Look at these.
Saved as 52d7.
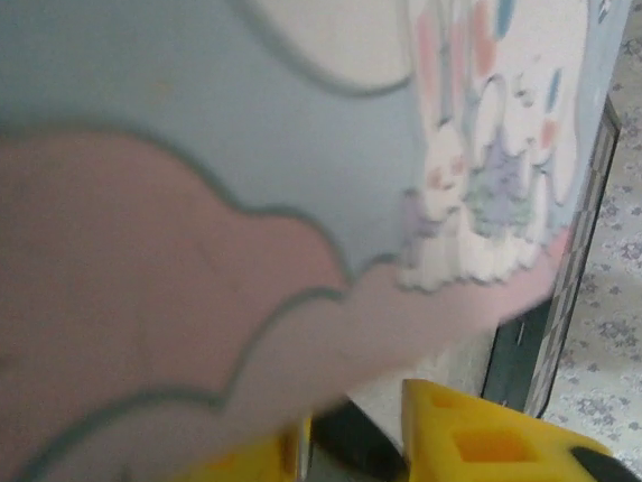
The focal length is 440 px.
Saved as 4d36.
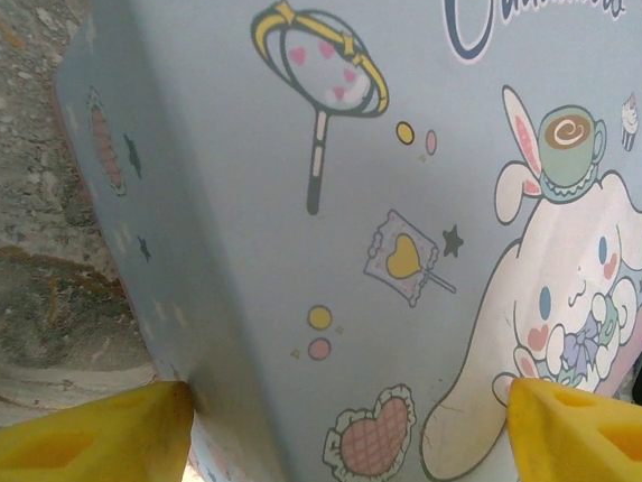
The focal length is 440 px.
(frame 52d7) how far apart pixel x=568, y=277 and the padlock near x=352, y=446 About 0.409 metres
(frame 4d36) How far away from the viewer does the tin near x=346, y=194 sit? About 0.067 metres
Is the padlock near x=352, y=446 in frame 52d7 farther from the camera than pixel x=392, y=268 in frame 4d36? Yes
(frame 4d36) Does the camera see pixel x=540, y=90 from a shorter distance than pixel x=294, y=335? No
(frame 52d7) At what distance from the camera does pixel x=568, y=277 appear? About 0.428 metres
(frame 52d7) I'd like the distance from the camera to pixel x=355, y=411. About 0.102 metres
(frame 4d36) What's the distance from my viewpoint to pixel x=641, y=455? About 0.069 metres
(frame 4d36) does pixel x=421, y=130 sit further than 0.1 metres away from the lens No
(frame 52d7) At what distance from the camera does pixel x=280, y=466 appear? About 0.073 metres
